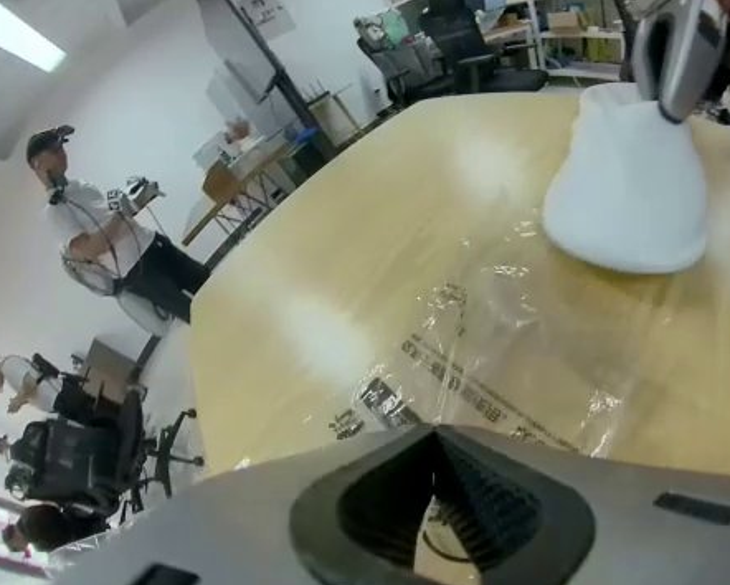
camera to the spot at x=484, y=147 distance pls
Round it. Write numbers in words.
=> Twenty-four centimetres
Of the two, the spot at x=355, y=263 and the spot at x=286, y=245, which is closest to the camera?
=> The spot at x=355, y=263
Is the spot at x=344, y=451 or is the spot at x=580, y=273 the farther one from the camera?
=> The spot at x=580, y=273
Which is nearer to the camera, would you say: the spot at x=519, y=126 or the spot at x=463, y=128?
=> The spot at x=519, y=126
